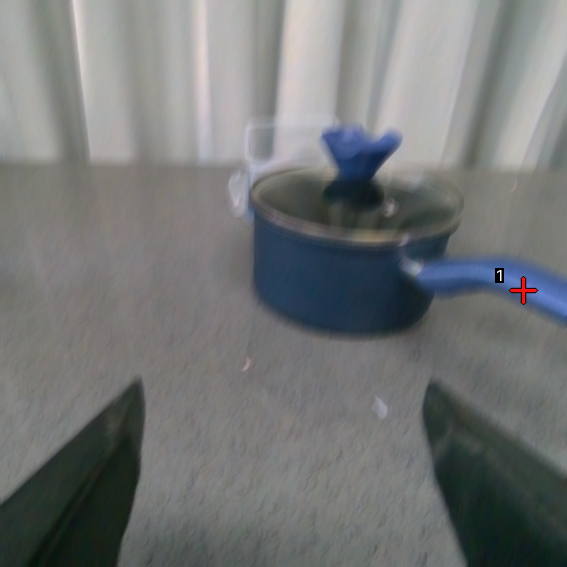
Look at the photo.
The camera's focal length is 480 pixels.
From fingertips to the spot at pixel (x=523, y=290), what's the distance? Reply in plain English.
22.2 cm.
